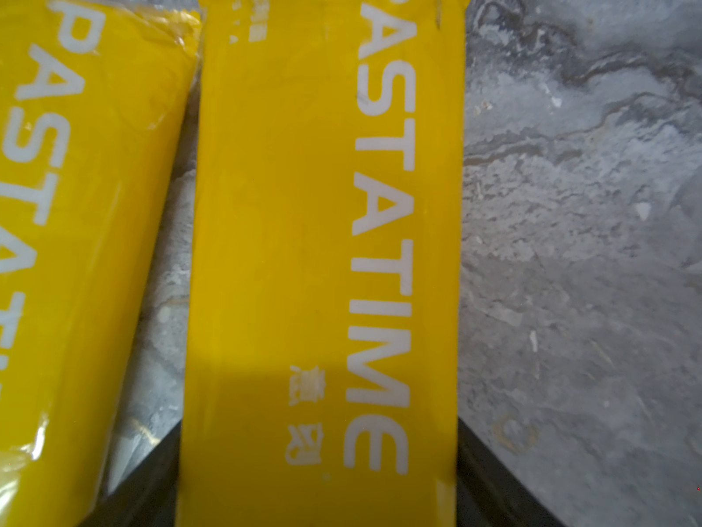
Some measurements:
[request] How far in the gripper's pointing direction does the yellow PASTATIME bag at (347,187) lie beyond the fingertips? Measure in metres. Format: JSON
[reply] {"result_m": 0.010}
